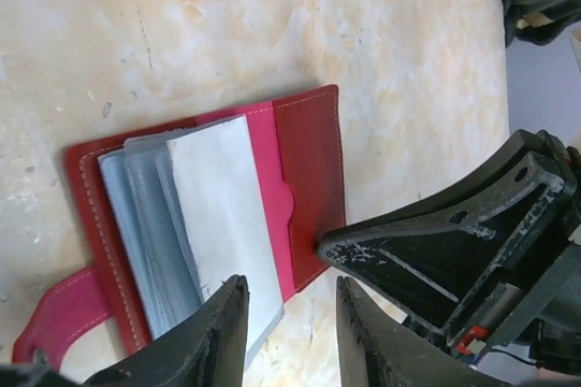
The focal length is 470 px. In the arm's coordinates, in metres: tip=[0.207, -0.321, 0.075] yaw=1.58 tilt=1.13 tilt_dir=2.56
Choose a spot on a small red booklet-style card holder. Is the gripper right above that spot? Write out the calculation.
Small red booklet-style card holder: at (294, 127)
Spot straight below the gripper: (193, 274)
Gap right in the image: about 0.068 m
Gap up in the image: about 0.067 m
Image right, in the arm's axes = (cos(yaw), sin(yaw)) = (cos(1.58), sin(1.58)) = (-0.009, 1.000)
Image up, in the arm's axes = (-sin(yaw), cos(yaw)) = (-1.000, -0.009)
Move = gap right * image right + gap up * image up = 0.068 * (-0.009, 1.000) + 0.067 * (-1.000, -0.009) = (-0.068, 0.067) m
Goal = tip + move = (0.207, -0.321) + (-0.068, 0.067) = (0.139, -0.254) m
Length of the move = sqrt((-0.068)^2 + 0.067^2) = 0.095 m
Lined up (within 0.02 m)? 0.095 >= 0.02, so no
